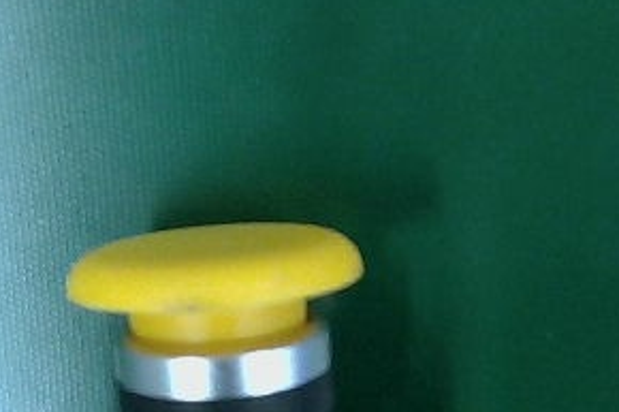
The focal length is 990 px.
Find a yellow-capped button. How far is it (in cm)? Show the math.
Location: (225, 284)
Edges: (69, 298), (357, 278)
Apparent size = √((357 − 69)² + (298 − 278)²) = 289 px
Physical size ≈ 3.8 cm
Depth = focal length × physical size ÷ apparent size = 990 × 3.8 ÷ 289 = 13.0 cm
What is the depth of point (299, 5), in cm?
14.1
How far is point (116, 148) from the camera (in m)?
0.148
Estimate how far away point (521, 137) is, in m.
0.141
